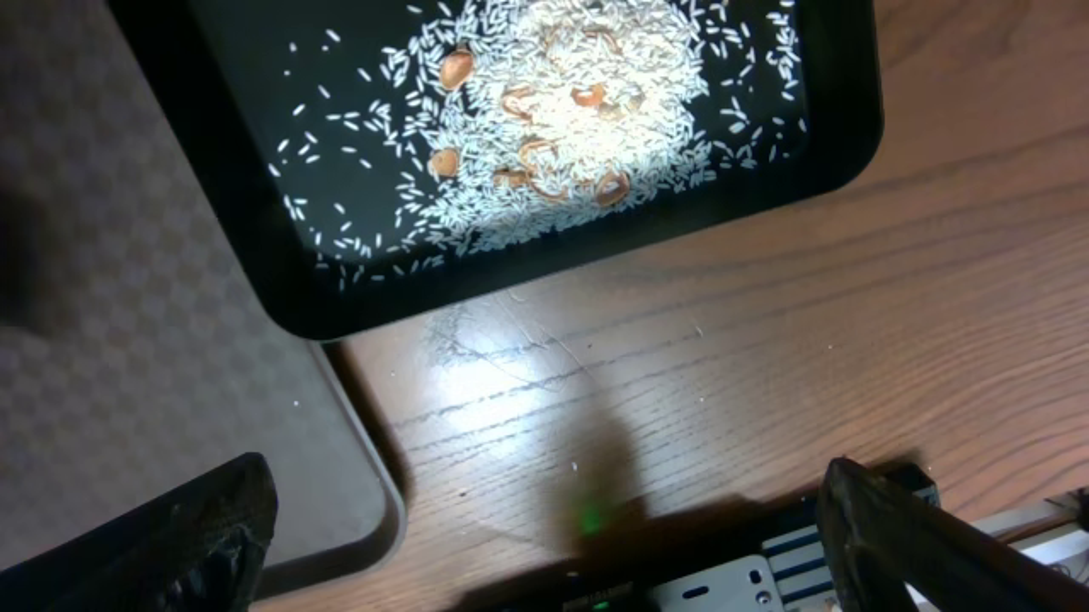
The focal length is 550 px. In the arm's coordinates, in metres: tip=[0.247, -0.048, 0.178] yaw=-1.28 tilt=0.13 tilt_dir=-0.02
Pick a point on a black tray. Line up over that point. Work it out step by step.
Black tray: at (319, 313)
Going straight down, the gripper lands at: (527, 269)
Error right in the picture ~ -0.101 m
Error up in the picture ~ -0.024 m
Picture right, in the arm's axes = (cos(yaw), sin(yaw)) = (cos(-1.28), sin(-1.28)) = (0.287, -0.958)
Picture up, in the arm's axes = (-sin(yaw), cos(yaw)) = (0.958, 0.287)
Move = error right * picture right + error up * picture up = -0.101 * (0.287, -0.958) + (-0.024) * (0.958, 0.287) = (-0.052, 0.090) m
New position = tip + move = (0.247, -0.048) + (-0.052, 0.090) = (0.195, 0.042) m
Length of the move = sqrt((-0.052)**2 + 0.090**2) = 0.104 m
Already lined up (within 0.02 m)? 0.104 >= 0.02, so no
